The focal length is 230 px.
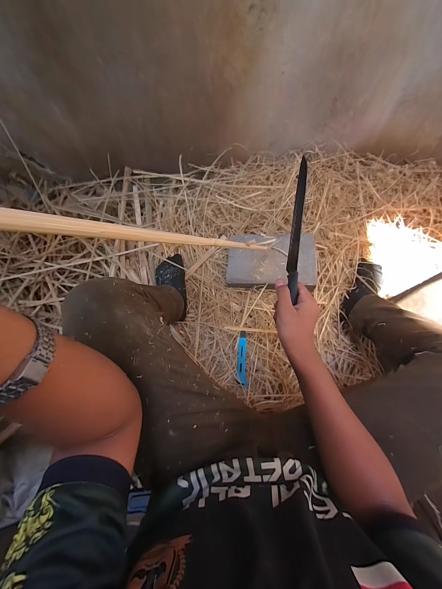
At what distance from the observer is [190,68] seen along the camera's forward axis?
651mm

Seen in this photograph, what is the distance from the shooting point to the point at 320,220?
2.660ft

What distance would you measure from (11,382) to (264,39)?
2.909 feet

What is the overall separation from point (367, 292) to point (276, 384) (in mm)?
400

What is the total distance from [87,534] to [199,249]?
30.93 inches

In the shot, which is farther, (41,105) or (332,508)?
(41,105)

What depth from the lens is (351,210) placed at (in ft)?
2.71

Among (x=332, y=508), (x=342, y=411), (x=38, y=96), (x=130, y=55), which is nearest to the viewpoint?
(x=332, y=508)

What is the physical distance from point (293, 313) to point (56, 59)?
97.3 centimetres

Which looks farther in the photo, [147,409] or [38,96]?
[38,96]

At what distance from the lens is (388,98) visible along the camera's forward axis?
0.70 metres

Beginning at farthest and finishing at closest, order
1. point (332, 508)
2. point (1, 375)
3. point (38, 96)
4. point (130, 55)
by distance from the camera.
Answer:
point (38, 96) > point (130, 55) > point (332, 508) > point (1, 375)

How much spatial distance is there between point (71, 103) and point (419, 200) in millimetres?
1297

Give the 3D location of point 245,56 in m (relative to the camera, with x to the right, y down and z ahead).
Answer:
(0.066, -0.650, 0.616)

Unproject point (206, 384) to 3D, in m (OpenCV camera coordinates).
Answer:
(-0.025, 0.153, 0.386)

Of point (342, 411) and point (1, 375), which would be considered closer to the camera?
point (1, 375)

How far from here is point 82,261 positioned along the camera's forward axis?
2.870 ft

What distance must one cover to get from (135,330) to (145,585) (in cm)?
23.7

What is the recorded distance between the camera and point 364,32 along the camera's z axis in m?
0.57

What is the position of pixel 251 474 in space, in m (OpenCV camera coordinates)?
(0.043, 0.250, 0.312)

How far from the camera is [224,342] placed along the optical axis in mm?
713

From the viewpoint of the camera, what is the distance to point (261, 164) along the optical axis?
0.90m

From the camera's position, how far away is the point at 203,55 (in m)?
0.62
